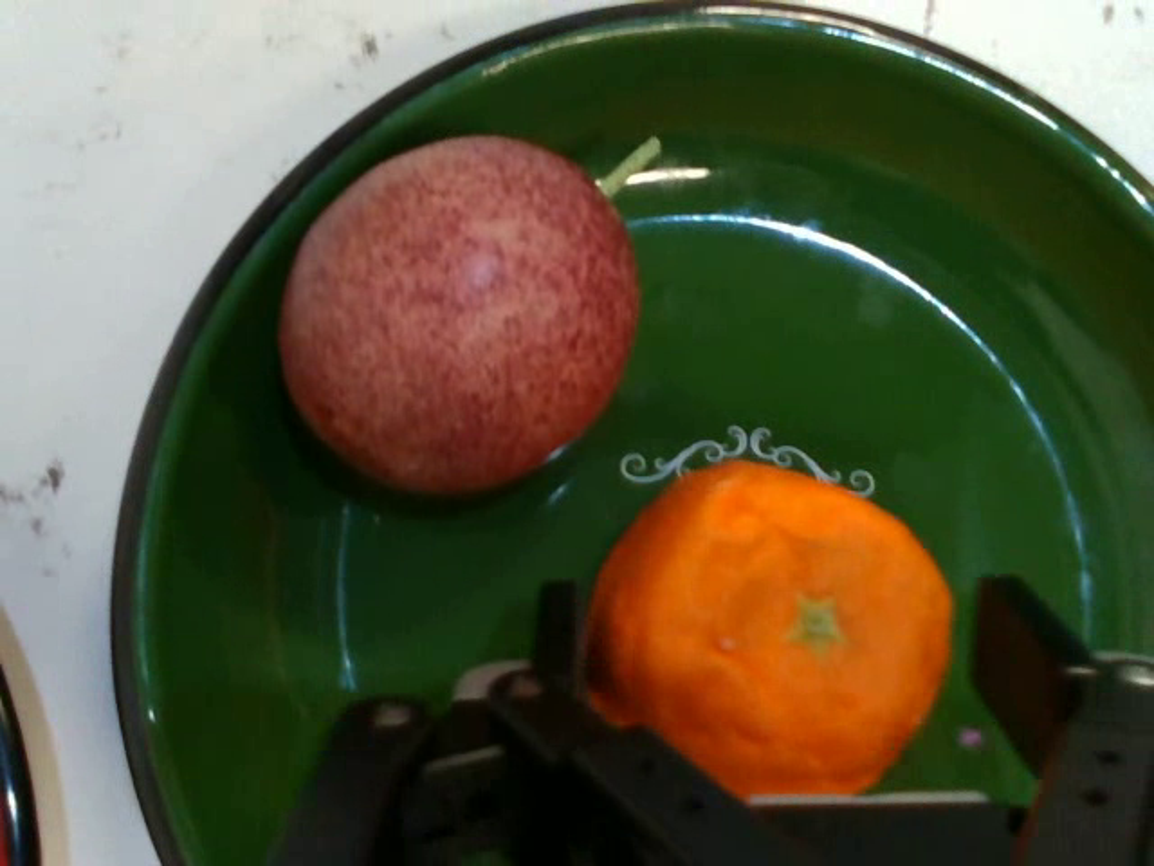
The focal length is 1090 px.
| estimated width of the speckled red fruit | 7 cm |
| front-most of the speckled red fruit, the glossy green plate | The speckled red fruit |
